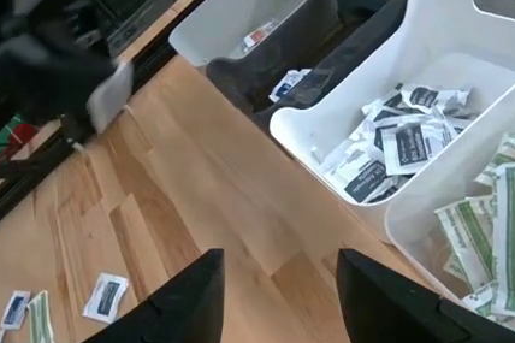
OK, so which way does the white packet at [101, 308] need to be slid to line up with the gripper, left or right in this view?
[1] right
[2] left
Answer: [1]
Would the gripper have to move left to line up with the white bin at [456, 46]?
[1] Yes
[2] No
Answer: [2]
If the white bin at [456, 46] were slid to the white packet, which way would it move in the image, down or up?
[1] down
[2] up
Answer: [1]
